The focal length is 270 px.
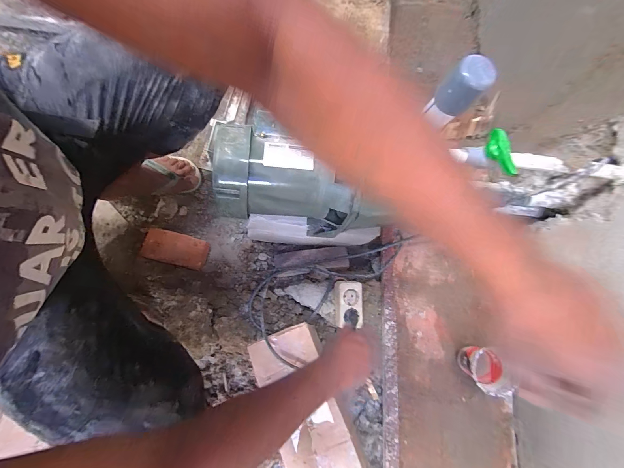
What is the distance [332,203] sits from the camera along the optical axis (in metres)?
0.46

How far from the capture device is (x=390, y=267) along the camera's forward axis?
0.68 meters

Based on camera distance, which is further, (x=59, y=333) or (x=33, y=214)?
(x=59, y=333)

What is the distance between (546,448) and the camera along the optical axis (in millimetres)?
576

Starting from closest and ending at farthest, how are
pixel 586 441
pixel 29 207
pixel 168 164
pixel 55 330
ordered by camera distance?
pixel 29 207 < pixel 55 330 < pixel 586 441 < pixel 168 164

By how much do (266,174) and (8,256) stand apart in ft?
1.00

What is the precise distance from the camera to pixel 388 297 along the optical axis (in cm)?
66.6

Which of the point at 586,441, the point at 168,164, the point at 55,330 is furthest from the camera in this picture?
the point at 168,164

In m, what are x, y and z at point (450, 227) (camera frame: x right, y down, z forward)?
(0.096, -0.005, 0.189)

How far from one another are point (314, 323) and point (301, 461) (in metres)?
0.28

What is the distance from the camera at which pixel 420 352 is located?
25.78 inches

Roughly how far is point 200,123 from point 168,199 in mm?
357

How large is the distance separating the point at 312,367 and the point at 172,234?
521mm

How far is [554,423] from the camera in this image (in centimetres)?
57.0

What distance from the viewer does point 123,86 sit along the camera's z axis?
0.39 meters

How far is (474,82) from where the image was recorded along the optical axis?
0.26 meters

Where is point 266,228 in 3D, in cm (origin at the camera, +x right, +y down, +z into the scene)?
(-10.3, -1.2, 62.0)

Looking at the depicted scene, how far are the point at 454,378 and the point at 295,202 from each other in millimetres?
563

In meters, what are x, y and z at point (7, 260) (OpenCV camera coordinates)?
(-0.275, 0.024, 0.246)

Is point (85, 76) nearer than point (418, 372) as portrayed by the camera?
Yes

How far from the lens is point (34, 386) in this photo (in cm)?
33.9

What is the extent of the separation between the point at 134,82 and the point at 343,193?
13.47 inches

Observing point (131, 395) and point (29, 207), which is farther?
point (131, 395)
